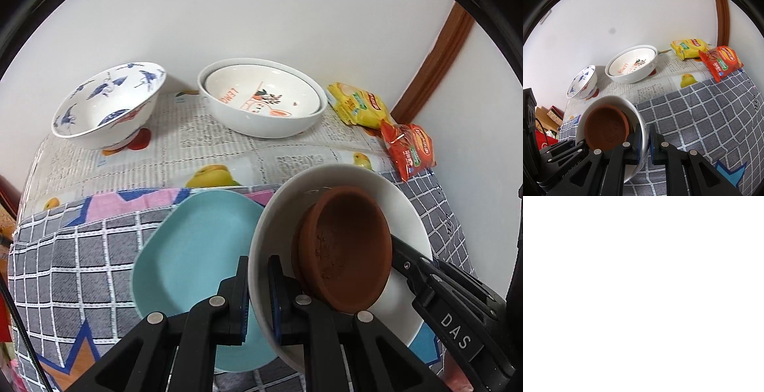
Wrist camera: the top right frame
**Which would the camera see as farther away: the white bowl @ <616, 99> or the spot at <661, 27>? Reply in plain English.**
Of the white bowl @ <616, 99> and the spot at <661, 27>, the one with the larger depth is the spot at <661, 27>.

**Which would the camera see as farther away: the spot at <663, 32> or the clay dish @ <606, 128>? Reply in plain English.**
Of the spot at <663, 32> and the clay dish @ <606, 128>, the one with the larger depth is the spot at <663, 32>.

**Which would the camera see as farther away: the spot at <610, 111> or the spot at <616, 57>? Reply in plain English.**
Of the spot at <610, 111> and the spot at <616, 57>, the one with the larger depth is the spot at <616, 57>.

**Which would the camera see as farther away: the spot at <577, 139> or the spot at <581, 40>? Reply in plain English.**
Of the spot at <577, 139> and the spot at <581, 40>, the one with the larger depth is the spot at <581, 40>.

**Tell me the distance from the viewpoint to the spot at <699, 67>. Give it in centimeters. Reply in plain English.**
The photo places the spot at <699, 67> at a depth of 27.5 cm.

